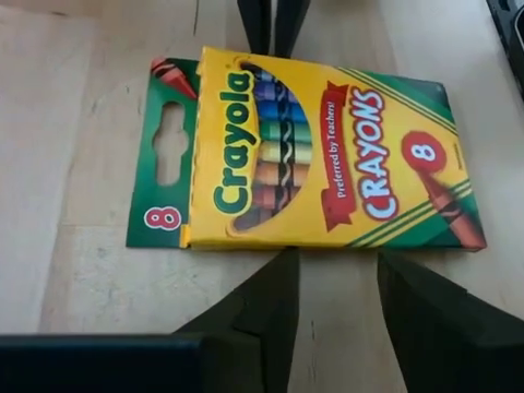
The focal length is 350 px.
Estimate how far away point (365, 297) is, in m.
0.114
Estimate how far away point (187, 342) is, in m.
0.035
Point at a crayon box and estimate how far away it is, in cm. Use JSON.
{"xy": [329, 169], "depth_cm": 11.3}
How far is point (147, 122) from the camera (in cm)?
11.6
